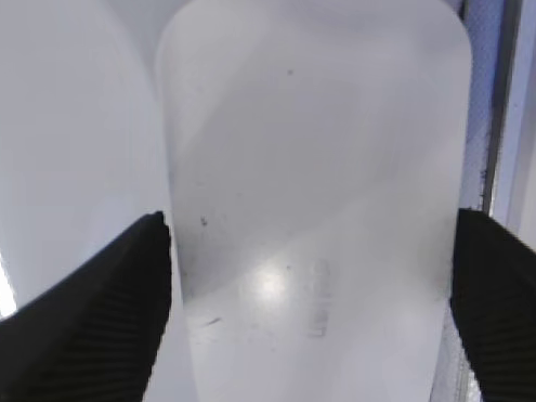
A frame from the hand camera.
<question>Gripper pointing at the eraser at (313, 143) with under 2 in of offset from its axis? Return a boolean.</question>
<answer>True</answer>
